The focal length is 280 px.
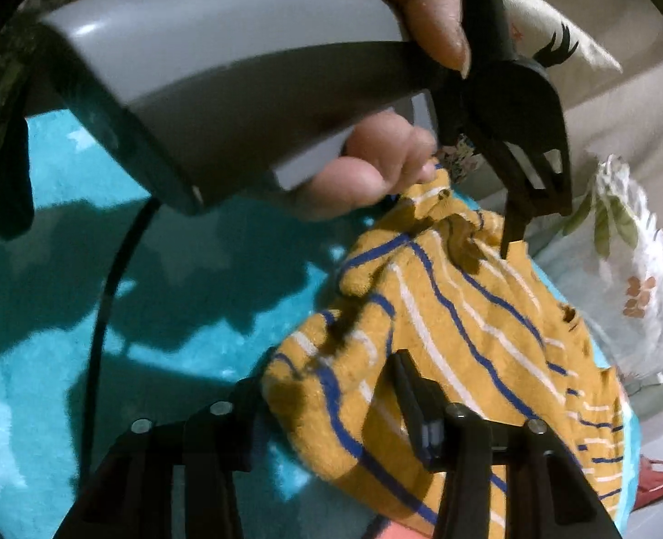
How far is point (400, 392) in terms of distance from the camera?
9.5 cm

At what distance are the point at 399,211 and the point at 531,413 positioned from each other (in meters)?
0.15

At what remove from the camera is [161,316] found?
10.0 centimetres

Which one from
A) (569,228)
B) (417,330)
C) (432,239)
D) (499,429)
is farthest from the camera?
(569,228)

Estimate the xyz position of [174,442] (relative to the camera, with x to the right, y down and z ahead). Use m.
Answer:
(-0.046, 0.049, 0.061)

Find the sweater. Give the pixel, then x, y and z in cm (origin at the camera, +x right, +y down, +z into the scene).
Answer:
(455, 333), at (6.7, 3.4, 13.9)

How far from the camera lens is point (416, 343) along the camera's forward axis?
123 millimetres

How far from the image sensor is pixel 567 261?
0.28m

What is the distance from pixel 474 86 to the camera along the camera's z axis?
3.13 inches

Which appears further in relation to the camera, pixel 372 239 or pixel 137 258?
pixel 372 239

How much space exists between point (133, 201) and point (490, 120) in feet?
0.57

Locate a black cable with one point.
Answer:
(108, 296)

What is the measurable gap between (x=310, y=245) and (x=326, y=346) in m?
0.06

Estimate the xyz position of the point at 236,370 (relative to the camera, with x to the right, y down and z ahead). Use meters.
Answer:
(-0.038, 0.040, 0.102)

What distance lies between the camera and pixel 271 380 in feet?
0.32

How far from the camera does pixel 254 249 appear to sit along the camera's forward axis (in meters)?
0.14

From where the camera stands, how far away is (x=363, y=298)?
0.12m

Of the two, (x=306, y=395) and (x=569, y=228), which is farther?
(x=569, y=228)

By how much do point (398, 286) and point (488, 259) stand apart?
0.10 meters
